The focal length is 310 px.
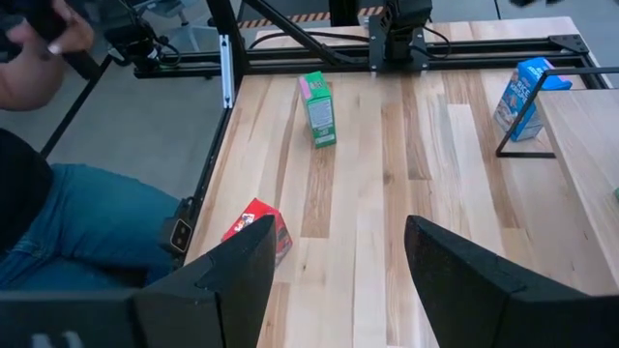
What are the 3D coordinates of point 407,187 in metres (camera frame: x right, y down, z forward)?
(0.165, 0.018, 0.540)

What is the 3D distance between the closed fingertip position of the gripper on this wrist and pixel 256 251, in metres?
0.038

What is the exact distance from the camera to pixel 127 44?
0.738 metres

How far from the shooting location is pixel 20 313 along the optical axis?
0.035 meters

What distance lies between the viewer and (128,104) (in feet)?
6.745

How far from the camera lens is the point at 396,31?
637mm

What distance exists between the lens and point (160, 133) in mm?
1863

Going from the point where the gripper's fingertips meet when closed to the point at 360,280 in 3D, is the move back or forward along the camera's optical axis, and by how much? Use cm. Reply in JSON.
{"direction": "forward", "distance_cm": 35.3}

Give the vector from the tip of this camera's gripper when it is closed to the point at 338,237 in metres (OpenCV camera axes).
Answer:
(0.031, 0.079, 0.394)

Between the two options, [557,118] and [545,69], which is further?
[545,69]

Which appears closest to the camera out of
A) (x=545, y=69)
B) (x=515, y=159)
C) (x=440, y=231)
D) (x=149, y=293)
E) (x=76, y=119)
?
(x=149, y=293)

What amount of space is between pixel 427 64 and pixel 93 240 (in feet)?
2.624

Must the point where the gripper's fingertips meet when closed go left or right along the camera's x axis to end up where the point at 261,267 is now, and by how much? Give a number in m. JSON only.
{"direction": "left", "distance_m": 0.024}

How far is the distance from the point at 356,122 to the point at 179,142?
1.454 metres

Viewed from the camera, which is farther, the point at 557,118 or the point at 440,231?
the point at 557,118

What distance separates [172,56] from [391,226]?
699 mm

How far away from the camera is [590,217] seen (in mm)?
328

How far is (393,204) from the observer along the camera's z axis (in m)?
0.524

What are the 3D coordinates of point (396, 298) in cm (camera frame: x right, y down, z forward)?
(11.9, 17.3, 44.3)

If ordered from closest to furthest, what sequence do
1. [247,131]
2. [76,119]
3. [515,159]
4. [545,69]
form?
1. [545,69]
2. [515,159]
3. [247,131]
4. [76,119]

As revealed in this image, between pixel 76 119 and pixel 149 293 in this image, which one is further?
pixel 76 119

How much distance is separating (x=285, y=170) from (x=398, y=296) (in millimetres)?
290

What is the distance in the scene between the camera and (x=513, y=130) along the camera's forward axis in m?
0.504

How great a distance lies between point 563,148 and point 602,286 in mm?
210

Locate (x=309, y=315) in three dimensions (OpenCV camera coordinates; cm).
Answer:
(-0.5, 19.8, 44.3)

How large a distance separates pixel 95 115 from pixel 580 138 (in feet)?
7.996

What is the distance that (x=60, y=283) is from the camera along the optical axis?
23.44 inches
